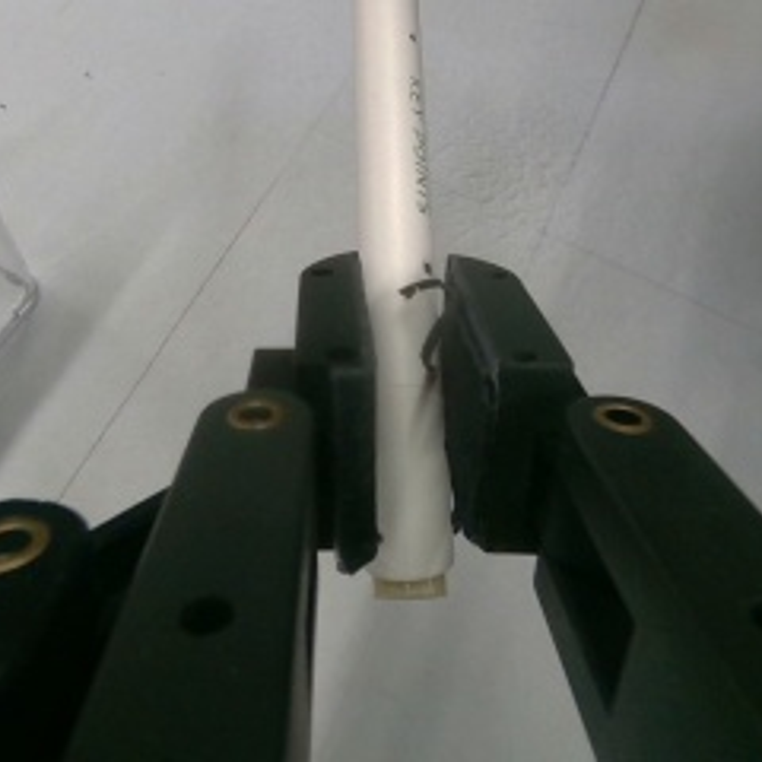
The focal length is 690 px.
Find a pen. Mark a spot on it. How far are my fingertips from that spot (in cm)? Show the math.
Where the fingertips would meet: pixel (386, 351), depth ≈ 10.8 cm
Pen: pixel (392, 160), depth ≈ 10.3 cm
Ahead = object depth - fingertip depth = 10.3 - 10.8 = -0.5 cm
Right of the fingertips ≈ 0.1 cm
Down from the fingertips ≈ -2.8 cm
Straight-line distance = √(ahead² + right² + down²) = √((-0.5)² + 0.1² + (-2.8)²) = 2.8 cm
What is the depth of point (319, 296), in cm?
9.4
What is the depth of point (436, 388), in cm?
9.4
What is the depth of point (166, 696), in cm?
4.6
